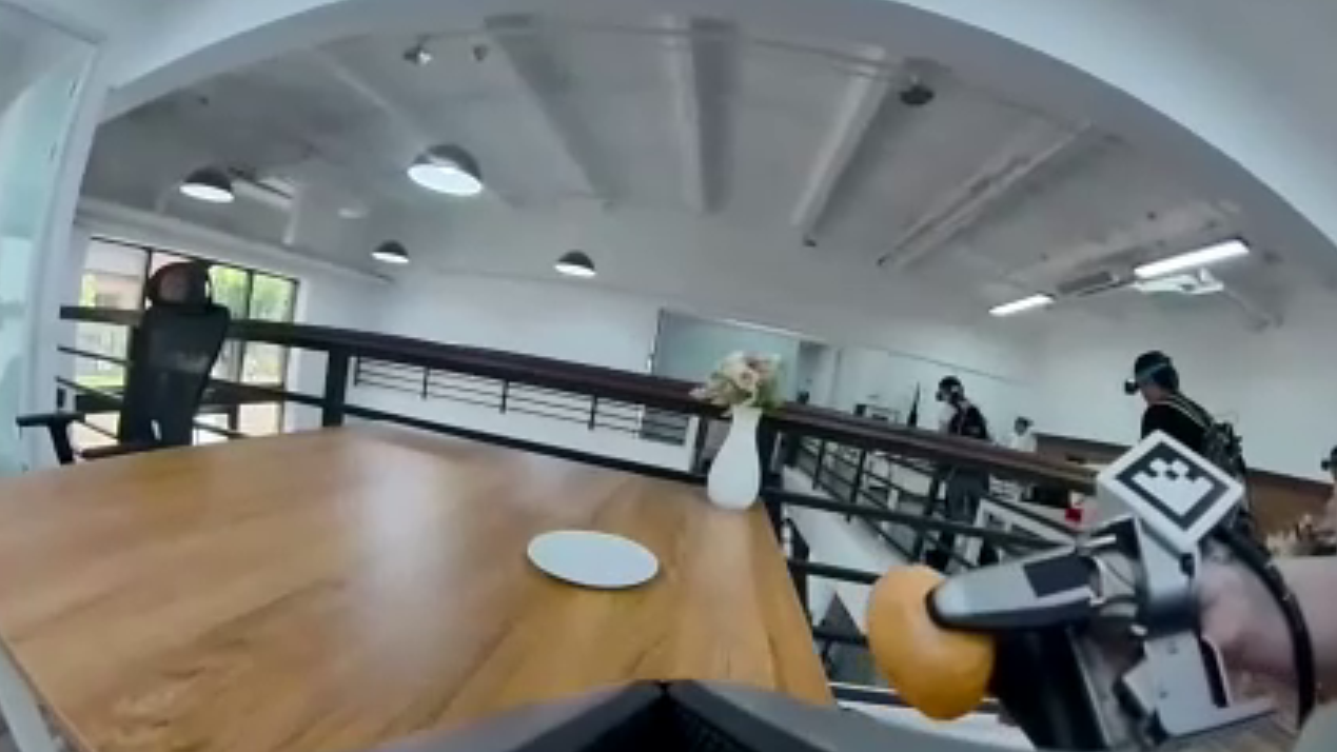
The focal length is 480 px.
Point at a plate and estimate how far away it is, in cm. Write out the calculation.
Position in the image: (592, 557)
Edge pixels: (526, 553), (658, 567)
Apparent size = √((658 - 526)² + (567 - 553)²) = 133 px
Physical size ≈ 15.5 cm
Distance from the camera = focal length · physical size / apparent size = 480 · 15.5 / 133 = 55.9 cm
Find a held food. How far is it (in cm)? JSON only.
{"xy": [924, 642], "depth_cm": 21.9}
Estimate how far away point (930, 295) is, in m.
5.103
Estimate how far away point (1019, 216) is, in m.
3.610
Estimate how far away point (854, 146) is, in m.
3.488
